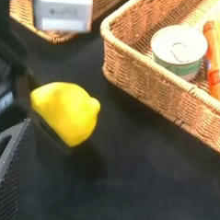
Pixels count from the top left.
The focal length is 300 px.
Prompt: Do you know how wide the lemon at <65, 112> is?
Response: Approx. 6.5 centimeters

